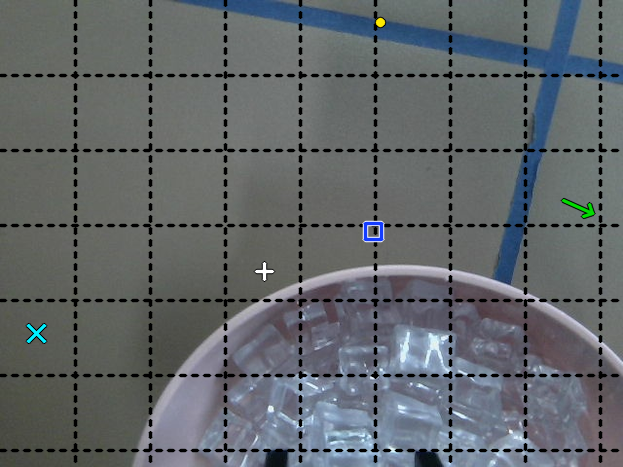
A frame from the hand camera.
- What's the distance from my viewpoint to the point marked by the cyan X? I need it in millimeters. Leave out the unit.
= 271
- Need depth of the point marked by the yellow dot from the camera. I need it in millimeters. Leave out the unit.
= 244
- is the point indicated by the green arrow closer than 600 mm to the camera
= yes
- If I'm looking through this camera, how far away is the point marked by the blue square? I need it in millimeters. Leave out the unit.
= 253
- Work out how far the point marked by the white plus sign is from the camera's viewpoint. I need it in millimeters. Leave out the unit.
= 259
